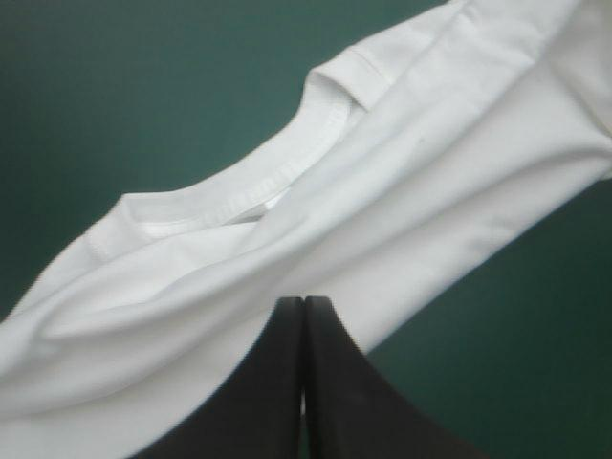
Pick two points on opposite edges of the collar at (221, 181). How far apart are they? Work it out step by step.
Physical span ~ 15.8 cm
Endpoints: (104, 258), (352, 96)
Span in pixels = sqrt((352 - 104)**2 + (258 - 96)**2) = 296 px
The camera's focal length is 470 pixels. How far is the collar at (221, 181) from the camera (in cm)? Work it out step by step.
Depth = focal length * physical span / span in pixels = 470 * 15.8 / 296 = 25.1 cm
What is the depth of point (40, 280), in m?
0.23
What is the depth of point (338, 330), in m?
0.10
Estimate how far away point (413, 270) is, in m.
0.26
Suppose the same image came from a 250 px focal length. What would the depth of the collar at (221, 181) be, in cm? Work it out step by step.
Depth = focal length * physical span / span in pixels = 250 * 15.8 / 296 = 13.3 cm
